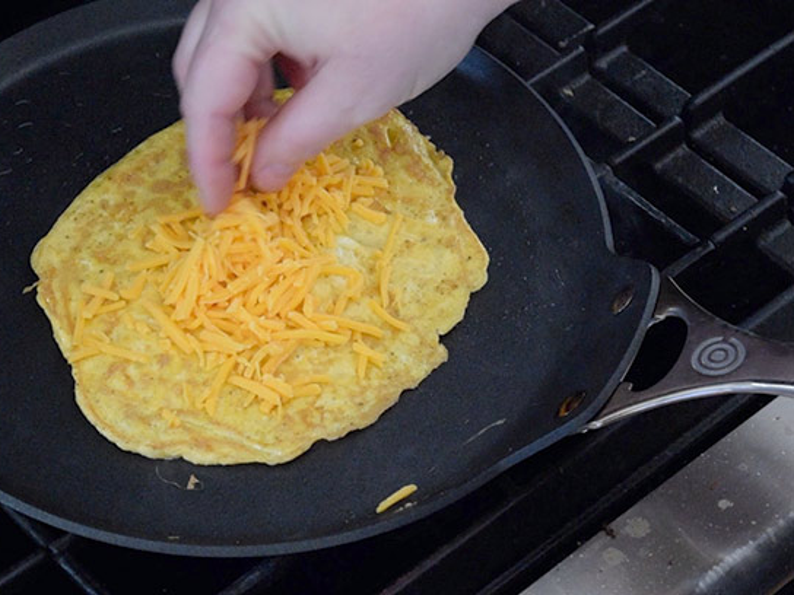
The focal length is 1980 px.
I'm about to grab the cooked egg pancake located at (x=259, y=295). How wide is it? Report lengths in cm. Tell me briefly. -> Approximately 17.5 centimetres.
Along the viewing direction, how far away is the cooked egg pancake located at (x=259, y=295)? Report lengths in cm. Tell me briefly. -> Depth: 78.4 centimetres.
